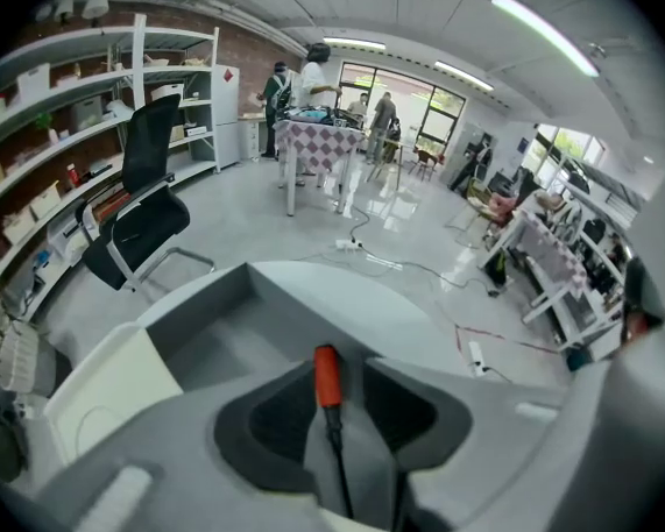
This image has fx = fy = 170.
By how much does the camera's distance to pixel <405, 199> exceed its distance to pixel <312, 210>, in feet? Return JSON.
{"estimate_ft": 2.5}

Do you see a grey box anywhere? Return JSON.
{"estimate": true}

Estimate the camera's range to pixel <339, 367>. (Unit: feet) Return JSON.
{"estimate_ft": 0.5}

